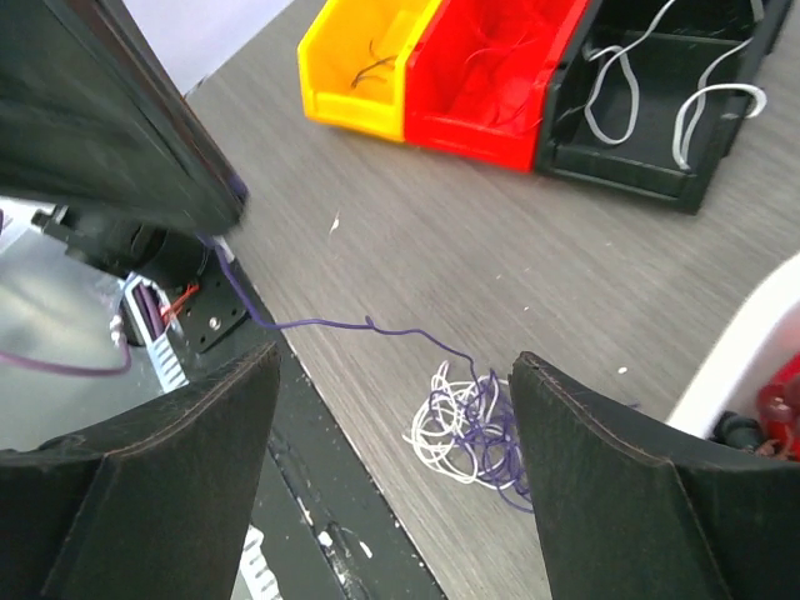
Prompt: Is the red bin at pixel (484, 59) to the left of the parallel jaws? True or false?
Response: false

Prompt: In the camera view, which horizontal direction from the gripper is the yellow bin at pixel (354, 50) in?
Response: left

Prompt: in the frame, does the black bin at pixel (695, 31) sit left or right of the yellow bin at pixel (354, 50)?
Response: right

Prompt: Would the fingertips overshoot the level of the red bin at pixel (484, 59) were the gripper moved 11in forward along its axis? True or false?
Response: false

